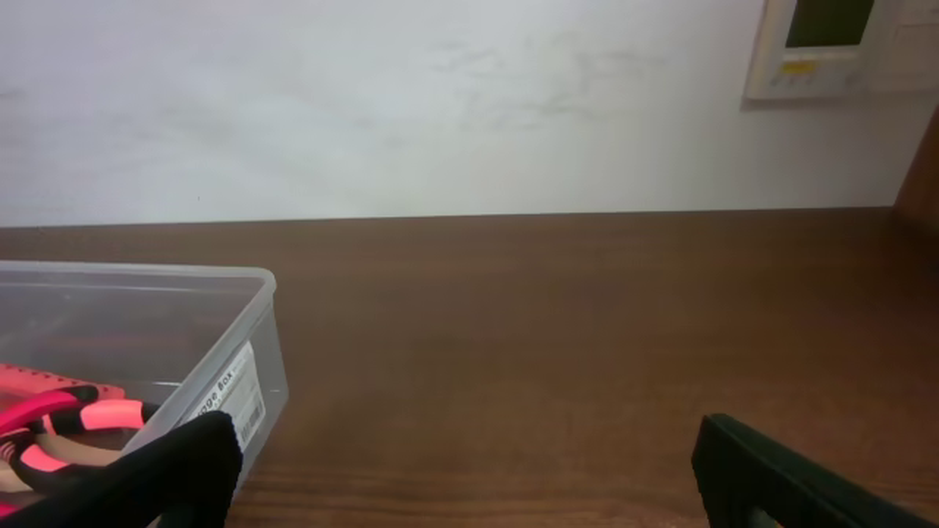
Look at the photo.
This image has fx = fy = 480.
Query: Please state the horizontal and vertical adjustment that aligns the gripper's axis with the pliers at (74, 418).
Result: Left by 0.245 meters; down by 0.140 meters.
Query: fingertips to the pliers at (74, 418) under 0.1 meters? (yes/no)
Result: No.
